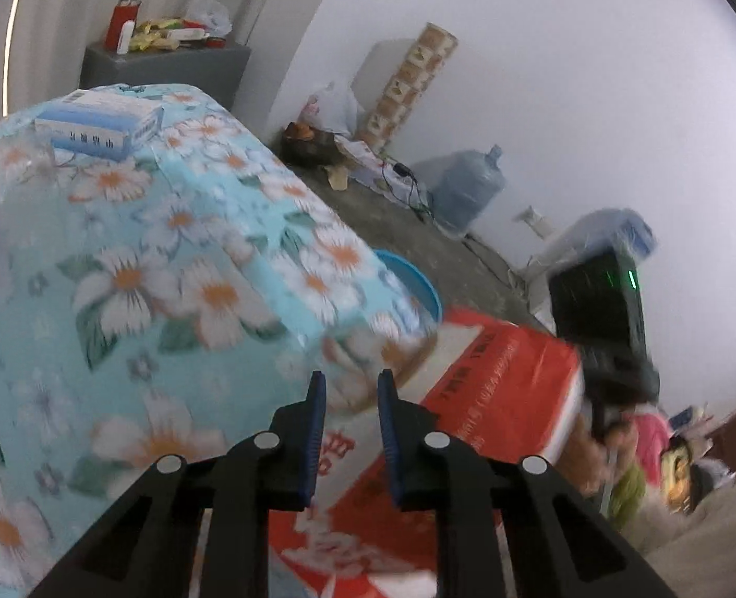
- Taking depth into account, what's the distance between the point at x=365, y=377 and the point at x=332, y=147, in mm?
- 1212 mm.
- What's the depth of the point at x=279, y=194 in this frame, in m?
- 0.284 m.
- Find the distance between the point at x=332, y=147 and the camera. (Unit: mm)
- 1212 mm.
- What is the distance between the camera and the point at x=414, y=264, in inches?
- 47.8 in.
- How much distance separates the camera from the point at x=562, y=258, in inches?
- 60.2 in.
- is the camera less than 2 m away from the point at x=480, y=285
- Yes.
